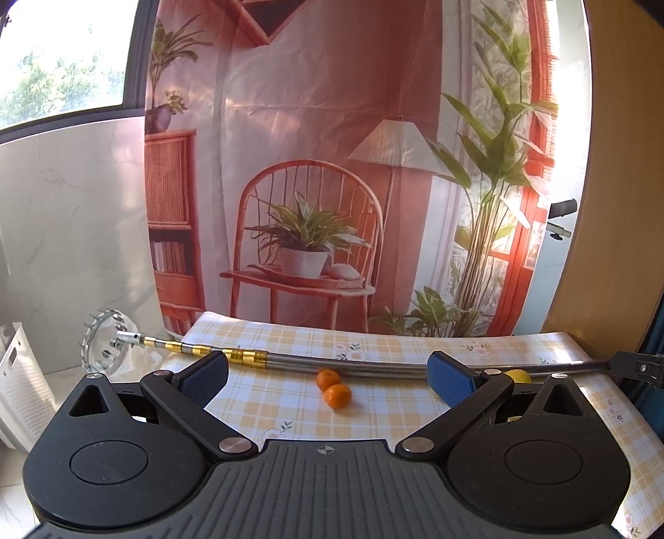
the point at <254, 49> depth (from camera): 64.4 centimetres.
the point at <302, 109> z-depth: 70.7 centimetres.
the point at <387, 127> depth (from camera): 70.8 centimetres.
